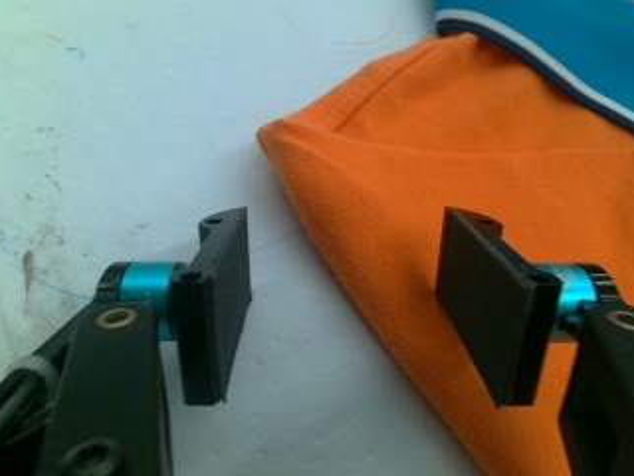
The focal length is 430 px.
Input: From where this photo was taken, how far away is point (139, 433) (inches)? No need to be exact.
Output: about 2 in
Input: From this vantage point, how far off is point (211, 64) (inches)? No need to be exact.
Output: about 6 in
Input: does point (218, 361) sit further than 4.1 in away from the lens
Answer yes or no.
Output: no
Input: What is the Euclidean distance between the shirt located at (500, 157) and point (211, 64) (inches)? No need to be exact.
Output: about 4 in
